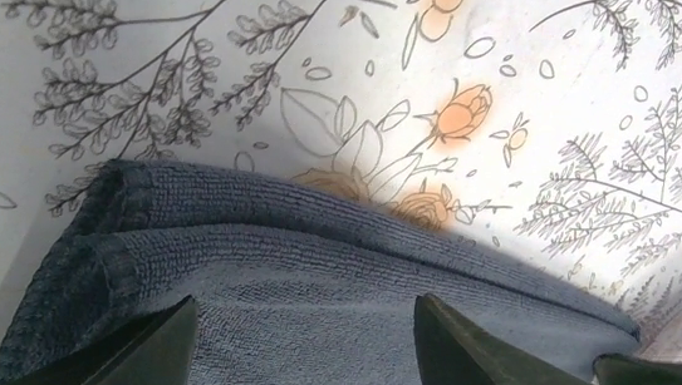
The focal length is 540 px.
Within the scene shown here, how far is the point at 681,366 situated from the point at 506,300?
21.4 centimetres

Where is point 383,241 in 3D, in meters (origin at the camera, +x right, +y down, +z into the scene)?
(0.013, 0.015, 0.165)

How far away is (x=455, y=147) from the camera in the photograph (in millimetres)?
169

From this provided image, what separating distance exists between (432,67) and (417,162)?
3.0 cm

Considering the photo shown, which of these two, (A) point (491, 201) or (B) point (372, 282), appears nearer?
(B) point (372, 282)

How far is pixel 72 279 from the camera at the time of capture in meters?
0.11

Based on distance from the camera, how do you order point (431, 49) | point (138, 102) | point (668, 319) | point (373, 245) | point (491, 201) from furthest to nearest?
1. point (668, 319)
2. point (491, 201)
3. point (373, 245)
4. point (431, 49)
5. point (138, 102)

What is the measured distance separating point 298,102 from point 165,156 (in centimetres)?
3.4

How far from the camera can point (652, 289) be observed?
0.33 meters

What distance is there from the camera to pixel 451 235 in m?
0.19

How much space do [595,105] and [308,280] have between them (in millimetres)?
118

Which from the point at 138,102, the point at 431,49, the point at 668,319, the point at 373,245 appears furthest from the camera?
the point at 668,319

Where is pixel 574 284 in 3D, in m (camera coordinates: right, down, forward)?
(0.115, 0.046, 0.270)

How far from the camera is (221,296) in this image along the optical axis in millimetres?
141

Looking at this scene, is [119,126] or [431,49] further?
[431,49]

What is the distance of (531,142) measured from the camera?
0.19 metres

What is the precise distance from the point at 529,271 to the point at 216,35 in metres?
0.17

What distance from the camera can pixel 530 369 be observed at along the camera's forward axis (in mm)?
91

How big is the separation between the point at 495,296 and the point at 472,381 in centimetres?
12.7

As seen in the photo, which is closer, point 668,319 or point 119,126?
point 119,126

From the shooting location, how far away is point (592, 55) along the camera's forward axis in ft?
0.57

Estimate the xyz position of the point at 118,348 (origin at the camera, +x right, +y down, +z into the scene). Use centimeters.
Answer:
(-4.1, 2.9, 9.6)

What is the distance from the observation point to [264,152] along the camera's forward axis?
13.4 centimetres
